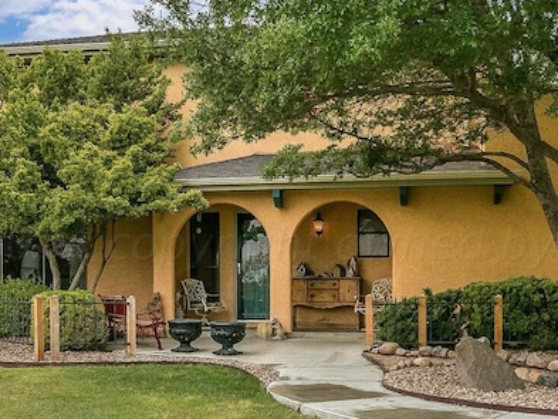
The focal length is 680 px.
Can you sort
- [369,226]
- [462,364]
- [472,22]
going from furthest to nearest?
[369,226], [462,364], [472,22]

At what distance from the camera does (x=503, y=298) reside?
35.4ft

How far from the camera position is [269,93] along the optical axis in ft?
22.8

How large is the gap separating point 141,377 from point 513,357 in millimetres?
5286

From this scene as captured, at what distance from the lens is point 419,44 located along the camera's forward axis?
6.19 meters

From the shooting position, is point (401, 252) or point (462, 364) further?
point (401, 252)

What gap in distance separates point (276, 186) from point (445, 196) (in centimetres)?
321

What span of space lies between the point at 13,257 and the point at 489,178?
10.6 metres

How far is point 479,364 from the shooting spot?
24.7 ft

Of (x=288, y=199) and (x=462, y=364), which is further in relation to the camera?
(x=288, y=199)

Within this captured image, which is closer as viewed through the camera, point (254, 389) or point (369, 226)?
point (254, 389)

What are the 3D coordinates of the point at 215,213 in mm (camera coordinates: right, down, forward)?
(-1447, 103, 15432)

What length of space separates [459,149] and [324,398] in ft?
18.1

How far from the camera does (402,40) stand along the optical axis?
19.9ft

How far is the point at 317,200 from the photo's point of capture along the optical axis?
13.2 meters

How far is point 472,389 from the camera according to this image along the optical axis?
24.5ft

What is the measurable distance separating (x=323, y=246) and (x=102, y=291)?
200 inches

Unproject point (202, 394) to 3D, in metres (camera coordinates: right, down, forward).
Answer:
(-0.92, 2.22, 8.07)

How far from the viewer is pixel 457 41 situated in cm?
609

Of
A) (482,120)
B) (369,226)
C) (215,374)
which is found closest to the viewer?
(215,374)

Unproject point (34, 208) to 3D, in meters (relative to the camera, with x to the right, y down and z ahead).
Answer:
(-4.50, -0.02, 12.63)

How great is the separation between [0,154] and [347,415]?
9.35 m

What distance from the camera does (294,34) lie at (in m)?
5.64
